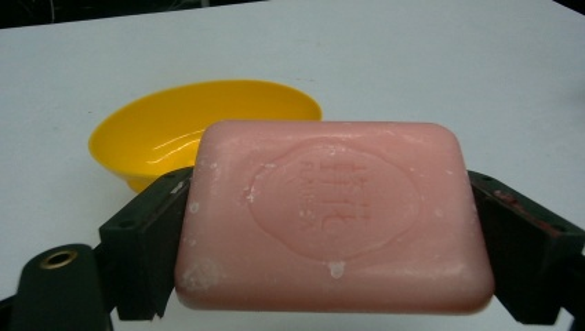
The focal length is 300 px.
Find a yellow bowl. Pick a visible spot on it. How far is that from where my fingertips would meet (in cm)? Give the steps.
Where the fingertips would meet: at (318, 185), depth ~ 11.4 cm
Yellow bowl: at (145, 139), depth ~ 18.4 cm
Forward = object depth - fingertip depth = 18.4 - 11.4 = 7.0 cm
Right of the fingertips ~ -10.0 cm
Down from the fingertips ~ -2.3 cm
Total distance = sqrt(forward**2 + right**2 + down**2) = sqrt(7.0**2 + (-10.0)**2 + (-2.3)**2) = 12.4 cm
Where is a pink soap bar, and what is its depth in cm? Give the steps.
Pixel: (331, 225)
Edge pixels: (186, 214), (476, 218)
Apparent size = sqrt((476 - 186)**2 + (218 - 214)**2) = 290 px
Actual size ~ 7.1 cm
Distance = focal length * actual size / apparent size = 300 * 7.1 / 290 = 7.3 cm
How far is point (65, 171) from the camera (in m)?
0.21
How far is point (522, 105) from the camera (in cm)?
29.1
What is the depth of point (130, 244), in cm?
6.1
